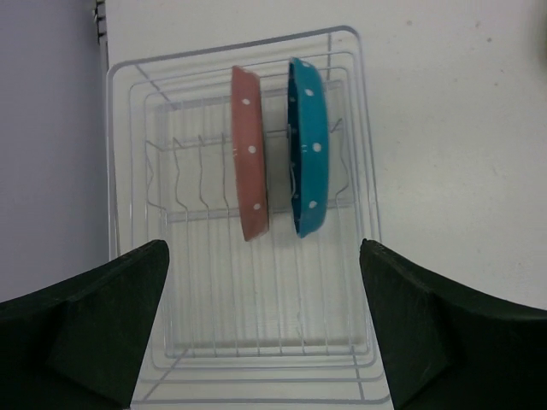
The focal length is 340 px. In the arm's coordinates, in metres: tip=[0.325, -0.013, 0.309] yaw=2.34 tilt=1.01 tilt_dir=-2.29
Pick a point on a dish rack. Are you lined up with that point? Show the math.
Dish rack: at (256, 299)
Spot straight below the gripper: (302, 248)
Offset right in the image ≈ -0.064 m
Offset up in the image ≈ -0.069 m
Image right, in the arm's axes = (cos(yaw), sin(yaw)) = (cos(2.34), sin(2.34)) = (-0.696, 0.718)
Image up, in the arm's axes = (-sin(yaw), cos(yaw)) = (-0.718, -0.696)
Move = offset right × image right + offset up × image up = -0.064 × (-0.696, 0.718) + (-0.069) × (-0.718, -0.696) = (0.094, 0.002) m
New position = tip + move = (0.325, -0.013) + (0.094, 0.002) = (0.419, -0.011) m
Length of the move = √(0.094² + 0.002²) = 0.094 m
Lined up (within 0.02 m)? 0.094 ≥ 0.02, so no
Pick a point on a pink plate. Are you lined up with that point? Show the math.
Pink plate: at (249, 154)
Spot straight below the gripper: (302, 248)
Offset right in the image ≈ -0.033 m
Offset up in the image ≈ 0.079 m
Image right, in the arm's axes = (cos(yaw), sin(yaw)) = (cos(2.34), sin(2.34)) = (-0.696, 0.718)
Image up, in the arm's axes = (-sin(yaw), cos(yaw)) = (-0.718, -0.696)
Move = offset right × image right + offset up × image up = -0.033 × (-0.696, 0.718) + 0.079 × (-0.718, -0.696) = (-0.034, -0.079) m
New position = tip + move = (0.325, -0.013) + (-0.034, -0.079) = (0.291, -0.092) m
Length of the move = √((-0.034)² + (-0.079)²) = 0.086 m
Lined up (within 0.02 m)? 0.086 ≥ 0.02, so no
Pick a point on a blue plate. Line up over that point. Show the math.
Blue plate: at (306, 145)
Spot straight below the gripper: (302, 248)
Offset right in the image ≈ 0.014 m
Offset up in the image ≈ 0.082 m
Image right, in the arm's axes = (cos(yaw), sin(yaw)) = (cos(2.34), sin(2.34)) = (-0.696, 0.718)
Image up, in the arm's axes = (-sin(yaw), cos(yaw)) = (-0.718, -0.696)
Move = offset right × image right + offset up × image up = 0.014 × (-0.696, 0.718) + 0.082 × (-0.718, -0.696) = (-0.069, -0.047) m
New position = tip + move = (0.325, -0.013) + (-0.069, -0.047) = (0.256, -0.060) m
Length of the move = √((-0.069)² + (-0.047)²) = 0.083 m
Lined up before moving (within 0.02 m)? 0.083 ≥ 0.02, so no
